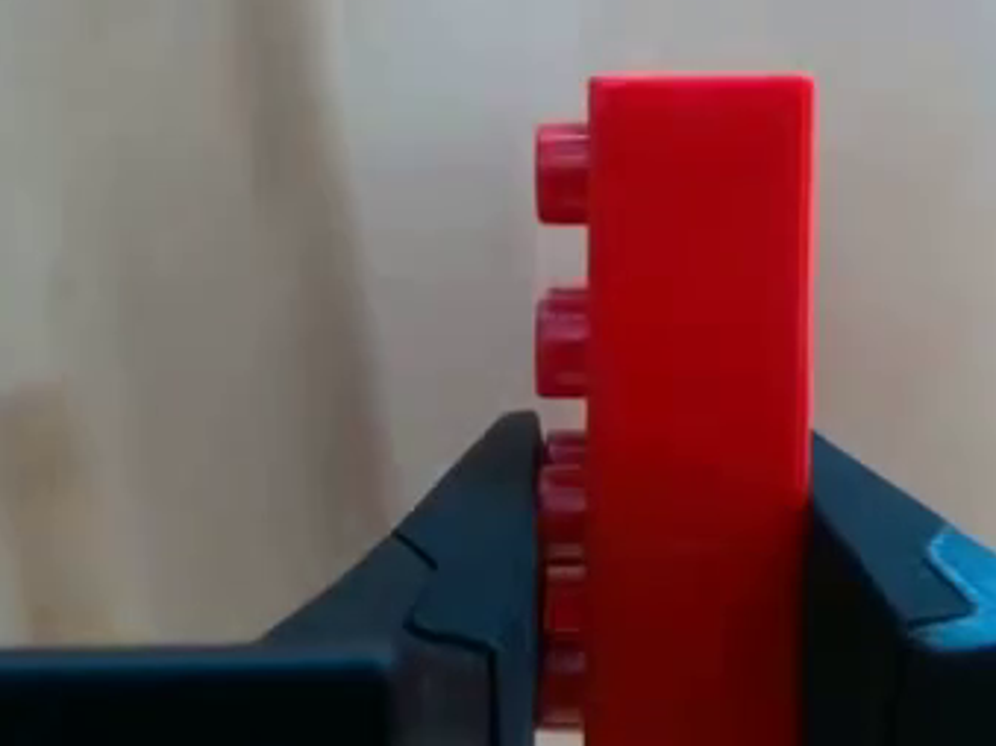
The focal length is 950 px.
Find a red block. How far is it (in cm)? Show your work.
Location: (697, 321)
Opposite edges: (588, 440), (808, 442)
Apparent span = √((808 - 588)² + (442 - 440)²) = 220 px
Physical span ≈ 1.9 cm
Depth = focal length × physical span / apparent span = 950 × 1.9 / 220 = 8.2 cm
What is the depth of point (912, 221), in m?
0.13
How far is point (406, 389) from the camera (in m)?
0.13
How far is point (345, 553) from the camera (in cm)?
13.2
